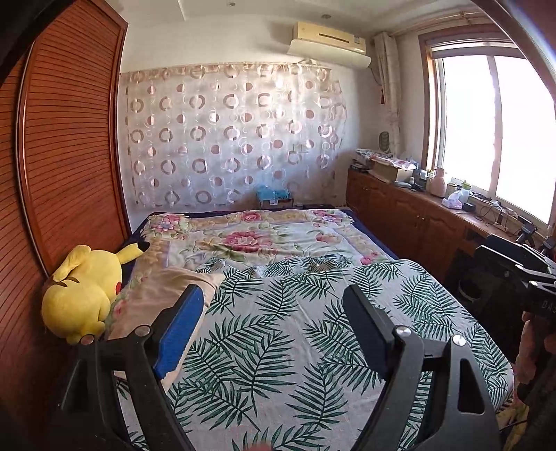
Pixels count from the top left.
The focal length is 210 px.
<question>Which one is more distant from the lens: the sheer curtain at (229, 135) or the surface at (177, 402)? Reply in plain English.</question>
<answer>The sheer curtain at (229, 135) lies farther out.</answer>
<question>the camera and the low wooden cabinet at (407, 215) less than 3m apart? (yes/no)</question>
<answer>yes</answer>
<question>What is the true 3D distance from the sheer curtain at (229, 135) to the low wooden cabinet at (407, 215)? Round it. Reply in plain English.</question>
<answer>I get 1.7m.</answer>
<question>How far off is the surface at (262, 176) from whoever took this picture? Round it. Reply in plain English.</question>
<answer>I'd say 2.0m.</answer>
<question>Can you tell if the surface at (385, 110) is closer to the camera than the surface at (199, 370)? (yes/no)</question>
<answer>no</answer>
